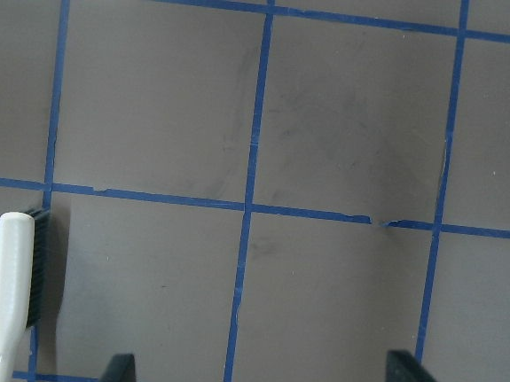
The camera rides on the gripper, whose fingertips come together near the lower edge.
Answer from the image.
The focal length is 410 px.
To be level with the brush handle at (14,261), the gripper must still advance 28.7 cm.
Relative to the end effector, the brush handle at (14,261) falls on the left.
